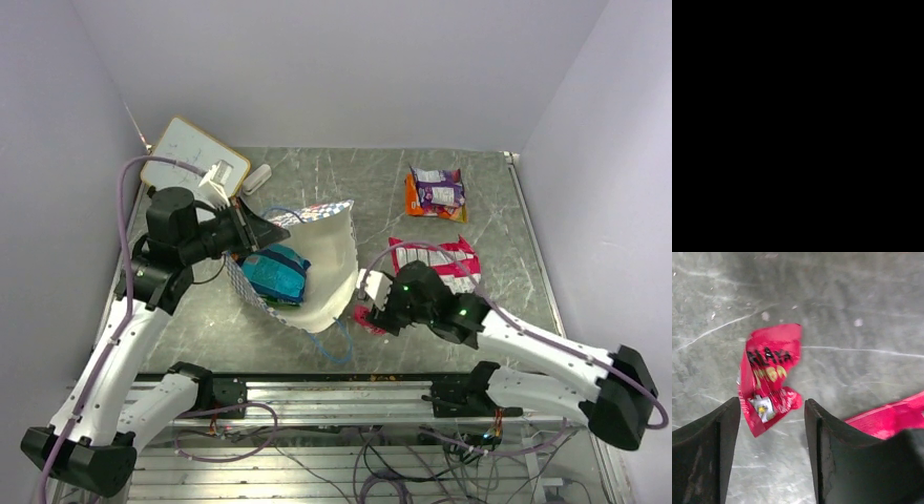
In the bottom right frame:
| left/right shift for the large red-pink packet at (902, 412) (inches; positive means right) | 5 |
